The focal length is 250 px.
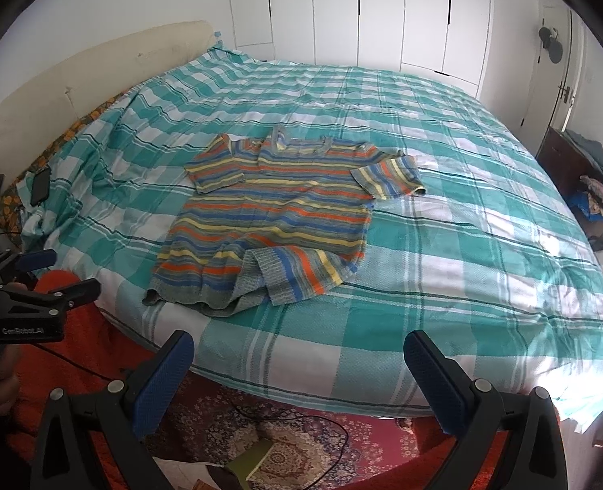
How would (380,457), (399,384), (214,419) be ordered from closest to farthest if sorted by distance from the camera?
(399,384)
(380,457)
(214,419)

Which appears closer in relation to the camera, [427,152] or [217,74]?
[427,152]

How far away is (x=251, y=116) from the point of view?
751mm

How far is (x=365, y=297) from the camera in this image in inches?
12.40

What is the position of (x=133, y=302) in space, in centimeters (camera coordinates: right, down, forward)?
(-25.4, 8.3, 30.4)

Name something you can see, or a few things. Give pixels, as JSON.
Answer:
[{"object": "cream headboard", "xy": [72, 84]}]

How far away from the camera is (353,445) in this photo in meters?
0.520

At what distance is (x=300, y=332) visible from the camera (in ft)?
0.924

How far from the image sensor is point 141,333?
0.294 m

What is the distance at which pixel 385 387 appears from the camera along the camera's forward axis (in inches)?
9.25

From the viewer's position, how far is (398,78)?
3.785ft

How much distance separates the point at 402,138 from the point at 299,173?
33.7 cm

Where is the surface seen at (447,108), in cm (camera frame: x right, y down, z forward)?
(66.1, -62.7, 85.2)

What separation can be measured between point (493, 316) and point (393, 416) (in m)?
0.205

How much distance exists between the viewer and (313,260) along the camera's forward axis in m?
0.329

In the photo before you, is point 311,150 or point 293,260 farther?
point 311,150

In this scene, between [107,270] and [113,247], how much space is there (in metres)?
0.072

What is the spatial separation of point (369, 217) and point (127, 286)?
421 mm
